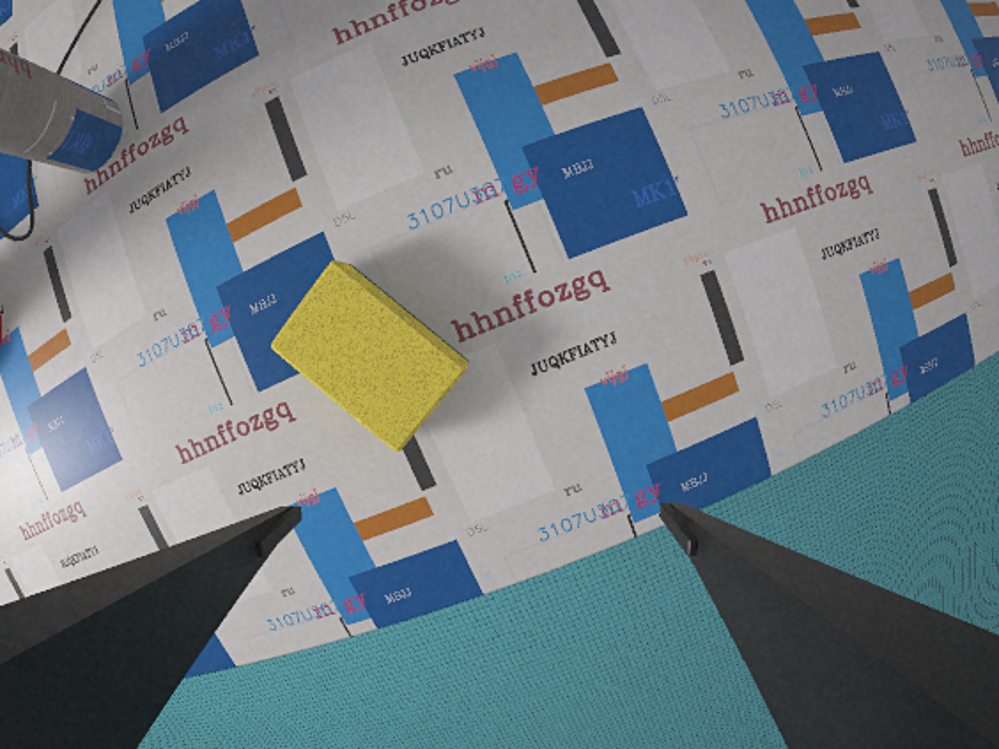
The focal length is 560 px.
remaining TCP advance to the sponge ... 13.0 cm
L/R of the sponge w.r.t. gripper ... Left
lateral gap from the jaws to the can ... 24.0 cm to the left
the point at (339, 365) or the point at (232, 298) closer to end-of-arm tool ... The point at (339, 365)
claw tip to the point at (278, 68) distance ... 29.0 cm
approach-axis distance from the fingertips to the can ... 5.7 cm
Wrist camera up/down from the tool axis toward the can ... Up
